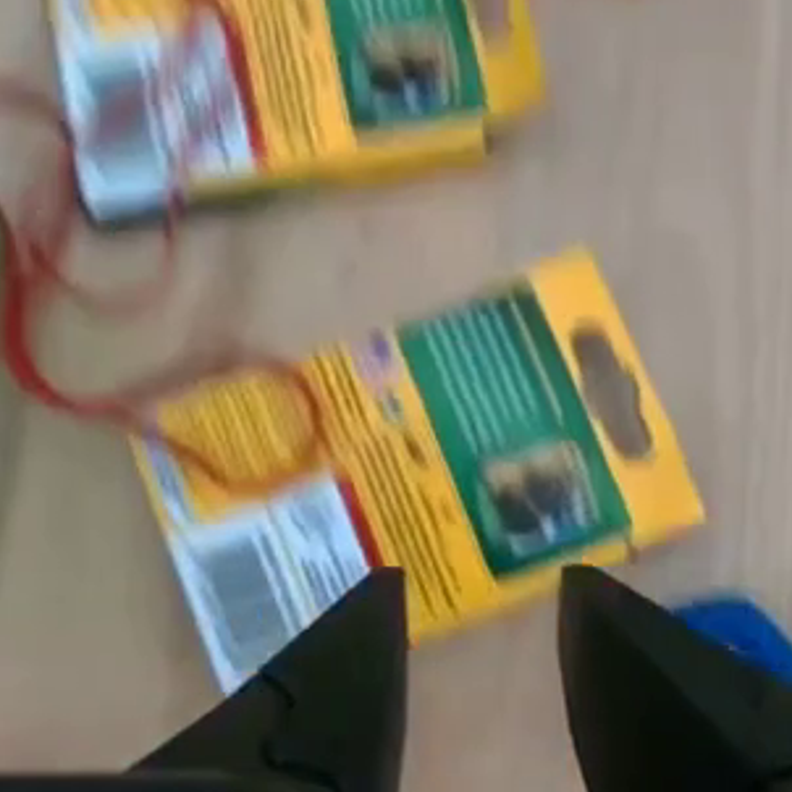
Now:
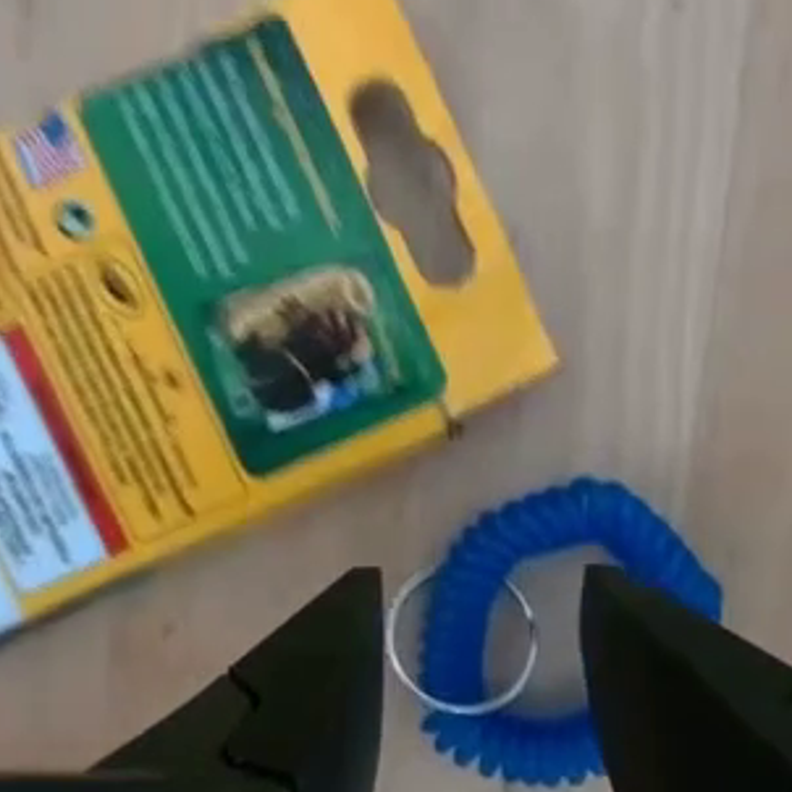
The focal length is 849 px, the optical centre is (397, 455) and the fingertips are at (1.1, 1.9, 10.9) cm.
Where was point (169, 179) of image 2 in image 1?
[453, 383]
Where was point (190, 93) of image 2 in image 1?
[471, 330]
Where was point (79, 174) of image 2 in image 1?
[395, 377]
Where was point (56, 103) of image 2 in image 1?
[383, 331]
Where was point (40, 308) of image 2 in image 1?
[362, 462]
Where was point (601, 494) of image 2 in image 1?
[736, 610]
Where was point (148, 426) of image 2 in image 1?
[428, 544]
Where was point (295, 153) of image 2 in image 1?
[536, 370]
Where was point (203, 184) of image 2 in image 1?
[475, 387]
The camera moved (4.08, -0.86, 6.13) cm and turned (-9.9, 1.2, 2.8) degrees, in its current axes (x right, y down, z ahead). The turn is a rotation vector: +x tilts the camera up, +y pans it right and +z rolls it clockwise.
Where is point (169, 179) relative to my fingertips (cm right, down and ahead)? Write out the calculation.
Same point in image 1: (453, 383)
Lens distortion: small
Corrected for the turn = (453, 383) rotated by (9.9, -1.2, -2.8) degrees = (429, 229)
Parallax in x = 429 - 169 = 260 px
Pixels from centre = 429 - 397 = 32 px
Depth = (focal length * move right - pixels from centre * move ahead) / parallax = (849 * 4.08 - 32 * 6.13) / 260 = (3463.92 - 196.16) / 260 = 3267.76 / 260 = 12.6 cm
Right of the camera = (x - centre x) * depth / focal length = (169 - 397) * 12.6 / 849 = -3.4 cm
Down from the camera = (y - centre y) * depth / focal length = (179 - 455) * 12.6 / 849 = -4.1 cm
Offset = (right, down, depth) - fingertips = (-3.4, -4.1, 12.6) - (1.1, 1.9, 10.9) = (-4.5, -6.0, 1.7) cm
Between the fingers? no
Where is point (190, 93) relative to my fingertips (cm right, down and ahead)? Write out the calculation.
Same point in image 1: (471, 330)
Lens distortion: small
Corrected for the turn = (471, 330) rotated by (9.9, -1.2, -2.8) degrees = (446, 172)
Parallax in x = 446 - 190 = 256 px
Pixels from centre = 446 - 397 = 49 px
Depth = (focal length * move right - pixels from centre * move ahead) / parallax = (849 * 4.08 - 49 * 6.13) / 256 = (3463.92 - 300.37) / 256 = 3163.55 / 256 = 12.4 cm
Right of the camera = (x - centre x) * depth / focal length = (190 - 397) * 12.4 / 849 = -3.0 cm
Down from the camera = (y - centre y) * depth / focal length = (93 - 455) * 12.4 / 849 = -5.3 cm
Offset = (right, down, depth) - fingertips = (-3.0, -5.3, 12.4) - (1.1, 1.9, 10.9) = (-4.1, -7.2, 1.5) cm
Between the fingers? no
